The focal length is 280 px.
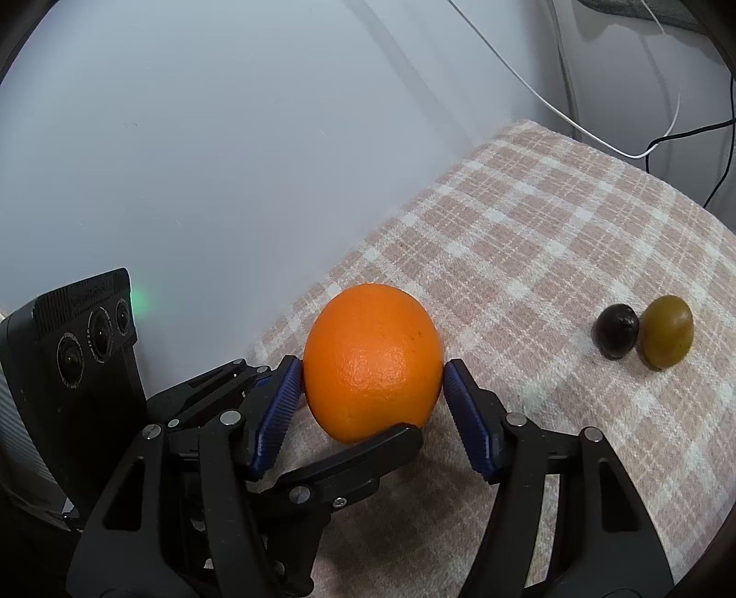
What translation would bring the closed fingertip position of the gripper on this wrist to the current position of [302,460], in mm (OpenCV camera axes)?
(-42, 66, 16)

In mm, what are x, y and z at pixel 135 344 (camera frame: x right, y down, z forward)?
(-197, 46, 175)

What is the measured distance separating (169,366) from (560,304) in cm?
30.1

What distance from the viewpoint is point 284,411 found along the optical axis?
0.300 feet

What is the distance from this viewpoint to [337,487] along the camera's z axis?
0.241 feet

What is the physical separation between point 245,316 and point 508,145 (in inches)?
10.71

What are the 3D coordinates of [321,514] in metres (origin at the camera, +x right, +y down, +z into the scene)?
(-0.015, 0.070, 0.067)

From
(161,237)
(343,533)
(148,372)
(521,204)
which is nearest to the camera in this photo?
(343,533)

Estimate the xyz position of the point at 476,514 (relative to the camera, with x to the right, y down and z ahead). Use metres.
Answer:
(0.049, 0.102, 0.092)

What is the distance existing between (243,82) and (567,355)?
236mm

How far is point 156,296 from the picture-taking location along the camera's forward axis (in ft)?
0.552

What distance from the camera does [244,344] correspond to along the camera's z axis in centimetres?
23.0

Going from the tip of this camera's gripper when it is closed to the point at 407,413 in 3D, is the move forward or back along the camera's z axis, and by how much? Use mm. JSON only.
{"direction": "back", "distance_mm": 28}

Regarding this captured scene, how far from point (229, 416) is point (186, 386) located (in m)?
0.096

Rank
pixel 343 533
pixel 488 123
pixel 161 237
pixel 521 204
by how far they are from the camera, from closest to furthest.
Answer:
pixel 343 533 → pixel 161 237 → pixel 521 204 → pixel 488 123

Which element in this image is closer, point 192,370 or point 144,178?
point 144,178

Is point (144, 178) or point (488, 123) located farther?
point (488, 123)

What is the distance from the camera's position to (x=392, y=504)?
112 mm

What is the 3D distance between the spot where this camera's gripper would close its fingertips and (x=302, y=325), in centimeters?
9.6

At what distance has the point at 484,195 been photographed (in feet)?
0.632

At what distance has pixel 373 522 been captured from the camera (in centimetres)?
10.9

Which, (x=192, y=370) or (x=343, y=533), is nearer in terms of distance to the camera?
(x=343, y=533)

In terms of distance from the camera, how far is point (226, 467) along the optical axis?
5.4 cm

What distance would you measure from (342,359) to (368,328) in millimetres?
15

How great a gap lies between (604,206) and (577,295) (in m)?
0.076

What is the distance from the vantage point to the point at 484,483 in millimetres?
100

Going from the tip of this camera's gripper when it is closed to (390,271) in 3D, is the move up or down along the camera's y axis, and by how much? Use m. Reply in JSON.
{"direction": "up", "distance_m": 0.050}
